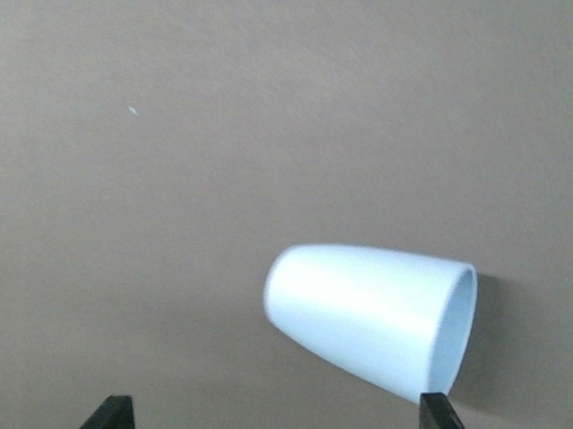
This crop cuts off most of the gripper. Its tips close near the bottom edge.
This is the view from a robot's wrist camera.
Is the pale-blue cup located at (385, 315) less than 19 centimetres from where the fingers end? Yes or no? Answer: yes
